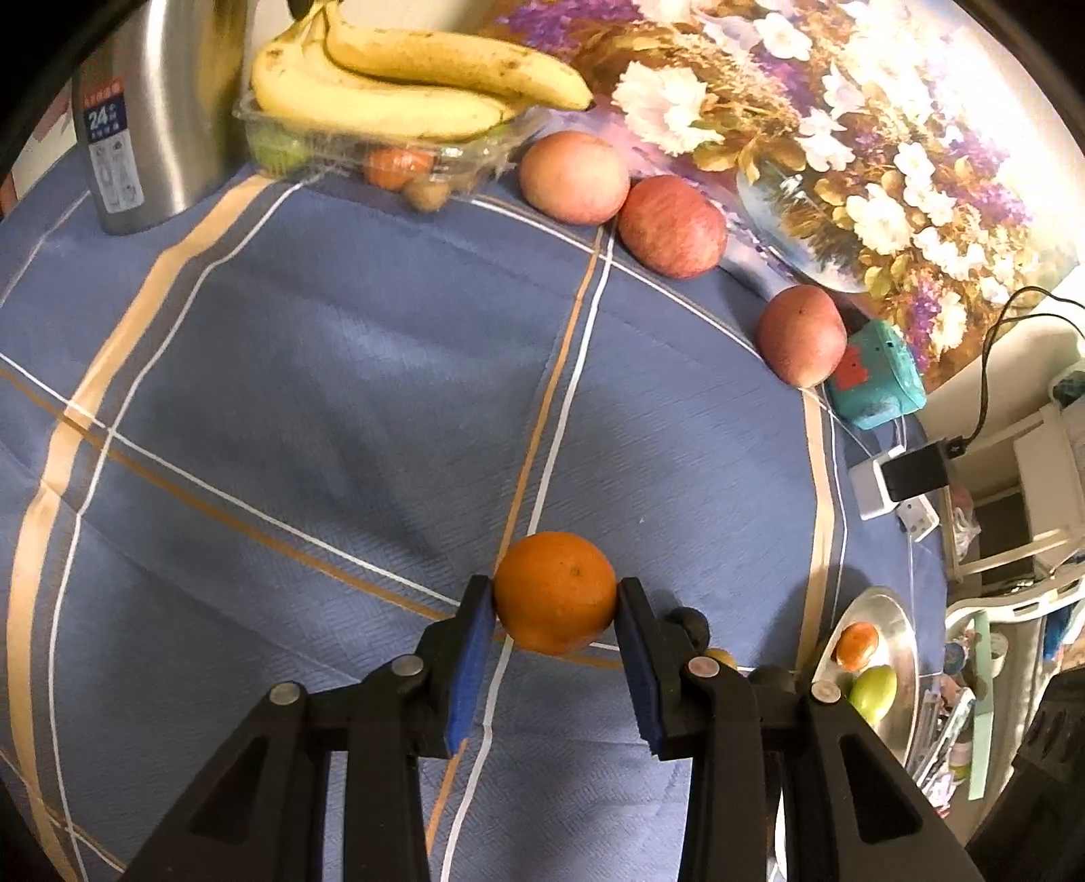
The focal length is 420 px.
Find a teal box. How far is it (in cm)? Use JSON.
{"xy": [875, 384], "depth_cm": 27.8}
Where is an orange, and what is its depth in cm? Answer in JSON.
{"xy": [555, 586], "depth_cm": 10.7}
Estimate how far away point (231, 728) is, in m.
0.100
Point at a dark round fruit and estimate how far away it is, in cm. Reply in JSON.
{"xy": [687, 614], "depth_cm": 17.5}
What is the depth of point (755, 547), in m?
0.220
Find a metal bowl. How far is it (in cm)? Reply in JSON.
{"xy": [879, 608], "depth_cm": 23.7}
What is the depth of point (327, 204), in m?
0.178
